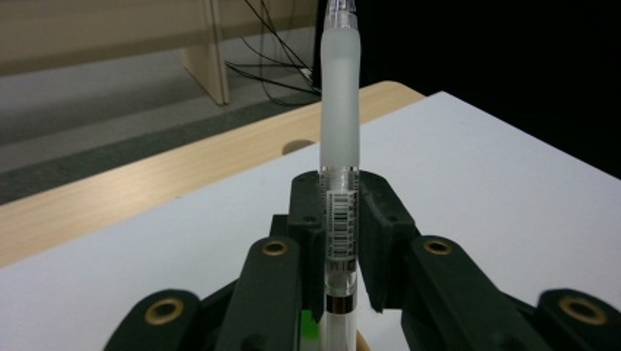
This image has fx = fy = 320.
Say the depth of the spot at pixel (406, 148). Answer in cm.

36.6 cm.

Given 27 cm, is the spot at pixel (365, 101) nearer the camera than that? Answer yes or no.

No.

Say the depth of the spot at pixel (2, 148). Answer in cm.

135.2 cm.

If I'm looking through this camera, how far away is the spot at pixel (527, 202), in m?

0.312 m.

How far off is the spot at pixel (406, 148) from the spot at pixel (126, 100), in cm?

175.9 cm.

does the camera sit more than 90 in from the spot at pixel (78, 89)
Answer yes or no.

No.

